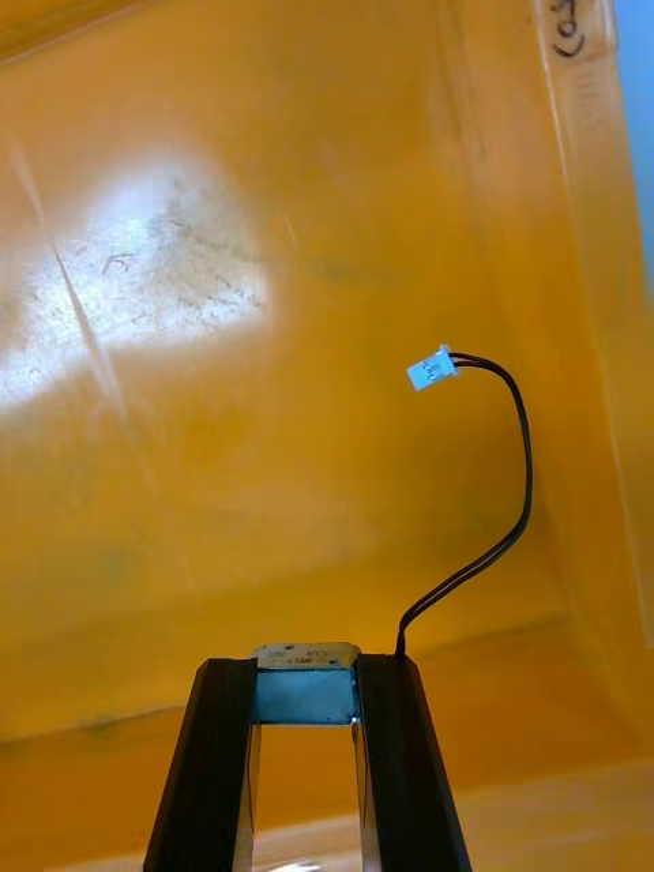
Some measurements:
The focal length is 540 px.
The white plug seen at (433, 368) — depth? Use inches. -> 7.9
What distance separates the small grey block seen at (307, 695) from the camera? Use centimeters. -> 9.9
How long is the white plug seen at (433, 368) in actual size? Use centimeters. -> 1.8
